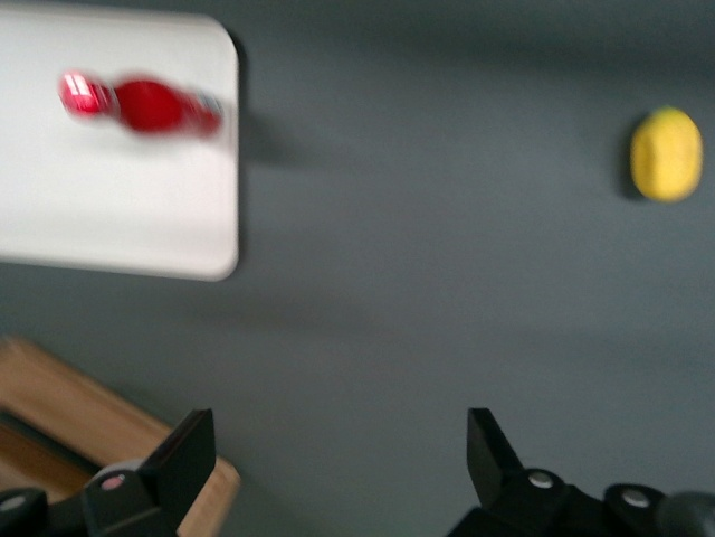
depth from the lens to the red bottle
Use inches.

about 13.2 in

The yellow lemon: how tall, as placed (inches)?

about 2.1 in

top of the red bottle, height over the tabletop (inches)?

about 7.2 in

